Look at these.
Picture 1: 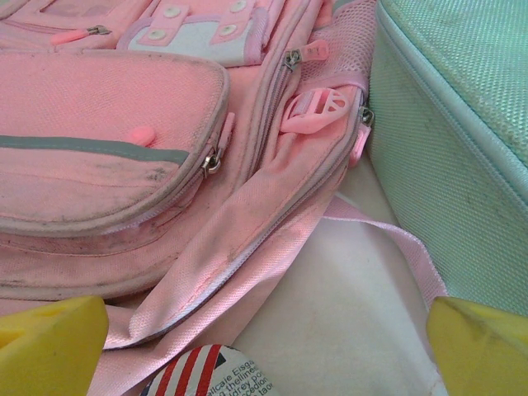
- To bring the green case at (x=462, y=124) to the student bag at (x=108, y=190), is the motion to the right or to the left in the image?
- left
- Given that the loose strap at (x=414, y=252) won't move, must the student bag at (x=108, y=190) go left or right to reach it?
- right
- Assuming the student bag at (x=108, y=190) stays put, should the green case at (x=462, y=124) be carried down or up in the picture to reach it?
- down
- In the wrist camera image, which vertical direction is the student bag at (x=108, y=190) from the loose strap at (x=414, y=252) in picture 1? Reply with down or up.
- up
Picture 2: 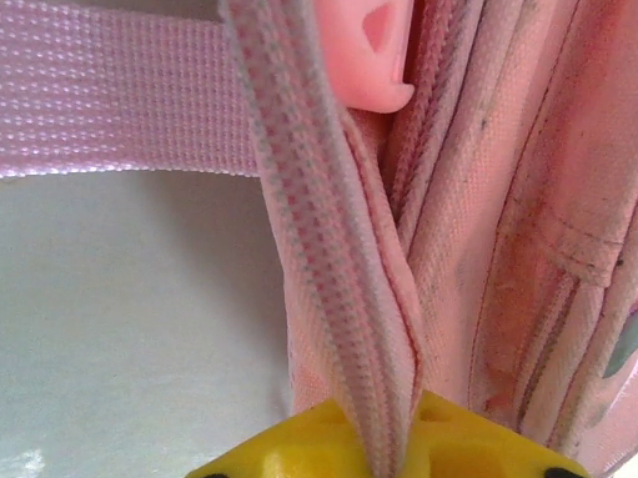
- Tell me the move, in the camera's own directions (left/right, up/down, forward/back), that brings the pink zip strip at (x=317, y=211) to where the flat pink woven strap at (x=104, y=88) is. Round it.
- left: 4 cm / up: 2 cm / forward: 1 cm
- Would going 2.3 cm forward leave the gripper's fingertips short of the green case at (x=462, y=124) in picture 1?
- yes
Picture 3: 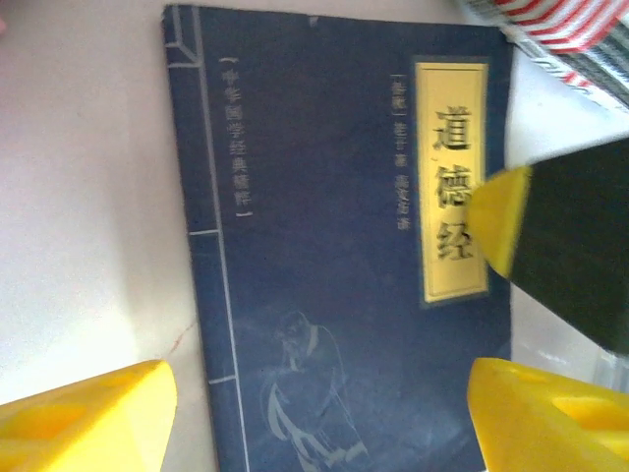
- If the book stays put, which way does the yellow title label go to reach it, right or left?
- left
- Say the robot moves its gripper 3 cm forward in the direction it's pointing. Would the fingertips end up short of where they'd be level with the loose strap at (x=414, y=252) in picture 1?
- yes
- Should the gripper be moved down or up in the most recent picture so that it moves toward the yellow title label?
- up
